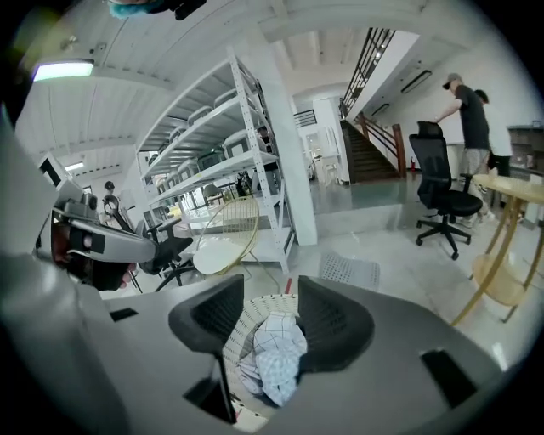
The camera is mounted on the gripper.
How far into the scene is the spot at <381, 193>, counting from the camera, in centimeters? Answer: 159.1 cm
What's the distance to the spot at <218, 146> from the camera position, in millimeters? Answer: 1142 mm
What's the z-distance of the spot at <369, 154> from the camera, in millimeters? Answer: 3230 mm
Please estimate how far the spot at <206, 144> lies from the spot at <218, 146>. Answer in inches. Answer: 17.8 in
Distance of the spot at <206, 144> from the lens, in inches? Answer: 55.8 in
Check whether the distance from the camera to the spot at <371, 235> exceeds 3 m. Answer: no
